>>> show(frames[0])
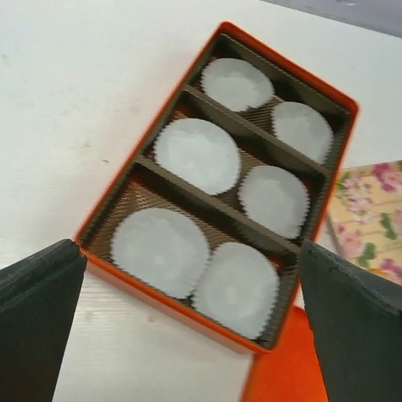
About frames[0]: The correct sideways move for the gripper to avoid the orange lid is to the left.
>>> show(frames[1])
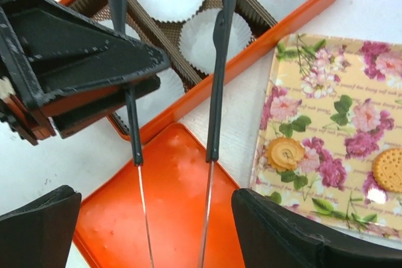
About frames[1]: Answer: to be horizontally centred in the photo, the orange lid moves right.
